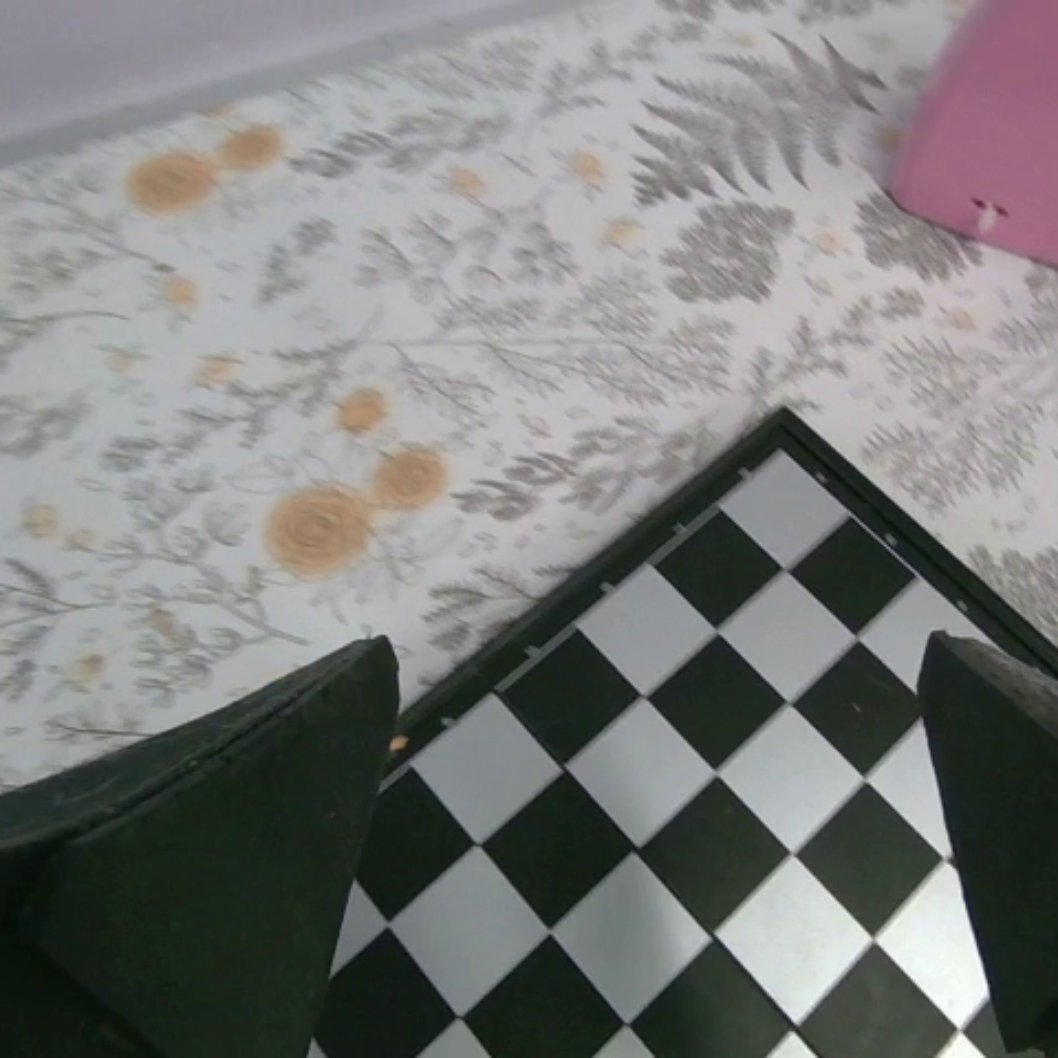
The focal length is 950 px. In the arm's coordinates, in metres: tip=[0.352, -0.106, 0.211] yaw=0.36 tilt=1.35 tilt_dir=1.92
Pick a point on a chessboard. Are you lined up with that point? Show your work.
Chessboard: at (660, 887)
Where the gripper would land if lowered vertically: (639, 847)
Error right in the image ≈ 0.007 m
Error up in the image ≈ -0.012 m
Image right, in the arm's axes = (cos(yaw), sin(yaw)) = (cos(0.36), sin(0.36)) = (0.936, 0.352)
Image up, in the arm's axes = (-sin(yaw), cos(yaw)) = (-0.352, 0.936)
Move = error right × image right + error up × image up = 0.007 × (0.936, 0.352) + (-0.012) × (-0.352, 0.936) = (0.011, -0.009) m
Target = tip + move = (0.352, -0.106) + (0.011, -0.009) = (0.363, -0.115) m
Length of the move = √(0.011² + (-0.009)²) = 0.014 m
Lined up (within 0.02 m)? 0.014 < 0.02, so yes
